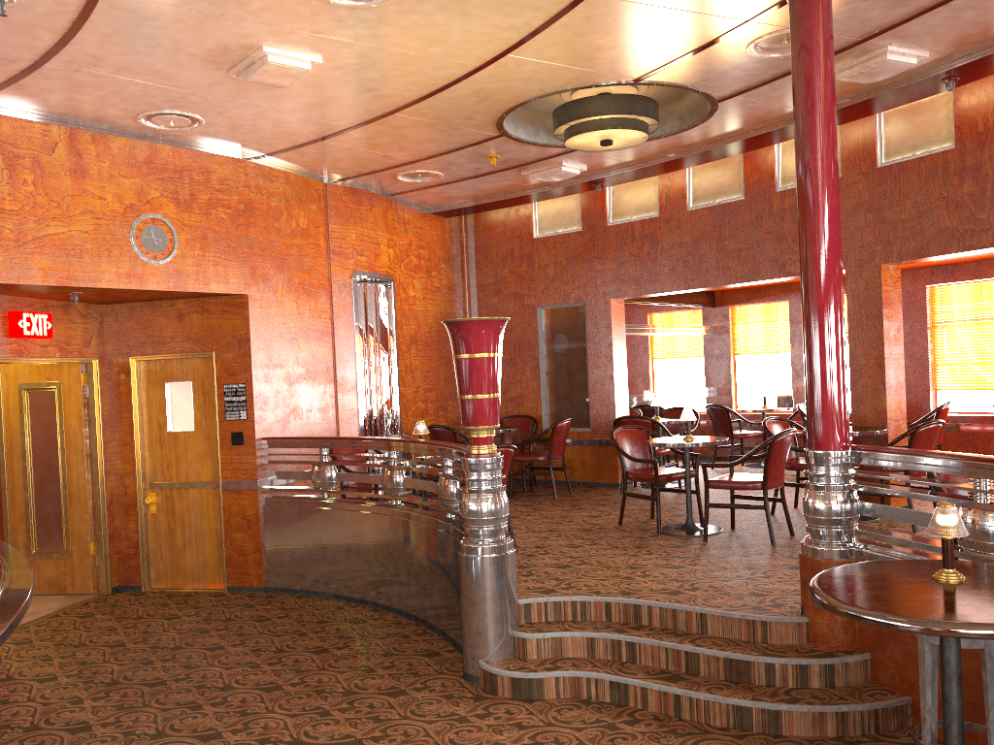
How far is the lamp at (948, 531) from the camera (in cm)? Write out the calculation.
Opposite edges: (948, 503), (948, 585)
Actual span: about 27.5 cm
Apparent span = 585 - 503 = 82 px
Focal length: about 860 px
Distance = focal length * actual span / apparent span = 860 * 27.5 / 82 = 288.4 cm
